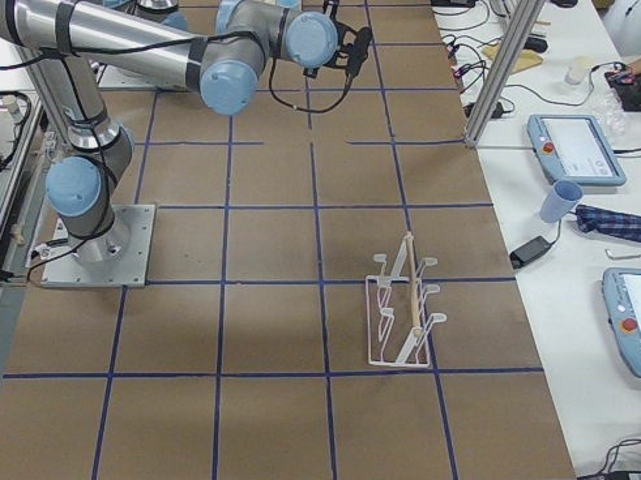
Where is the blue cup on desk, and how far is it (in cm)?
(562, 198), 129.7 cm
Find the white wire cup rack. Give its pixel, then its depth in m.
(398, 324), 1.118 m
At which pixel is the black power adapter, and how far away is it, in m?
(530, 251), 1.288 m
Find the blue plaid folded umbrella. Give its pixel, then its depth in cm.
(589, 218), 133.0 cm
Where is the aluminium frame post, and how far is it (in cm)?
(516, 39), 113.0 cm
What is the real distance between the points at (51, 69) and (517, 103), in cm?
144.3
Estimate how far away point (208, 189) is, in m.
1.33
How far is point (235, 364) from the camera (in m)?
1.07
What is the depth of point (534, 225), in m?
1.36
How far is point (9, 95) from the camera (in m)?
2.44
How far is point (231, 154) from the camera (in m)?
1.40
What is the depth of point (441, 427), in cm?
100.1
